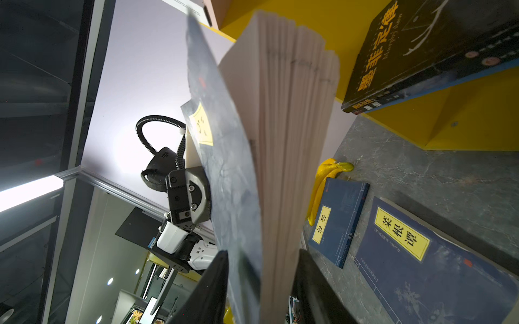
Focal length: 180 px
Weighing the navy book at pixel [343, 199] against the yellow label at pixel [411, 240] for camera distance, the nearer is the yellow label.
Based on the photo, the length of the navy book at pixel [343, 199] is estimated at 18.3cm.
